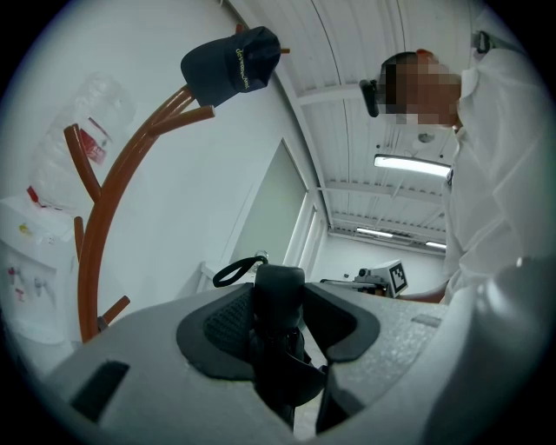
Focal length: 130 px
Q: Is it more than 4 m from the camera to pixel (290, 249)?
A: Nope
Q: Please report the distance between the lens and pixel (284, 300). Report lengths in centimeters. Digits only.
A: 9.9
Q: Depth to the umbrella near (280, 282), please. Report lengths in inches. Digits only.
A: 3.9
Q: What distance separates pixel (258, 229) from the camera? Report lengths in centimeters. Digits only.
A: 154.8
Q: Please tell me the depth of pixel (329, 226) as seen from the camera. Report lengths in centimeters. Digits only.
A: 456.9
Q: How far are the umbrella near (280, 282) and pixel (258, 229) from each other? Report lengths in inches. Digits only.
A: 57.8
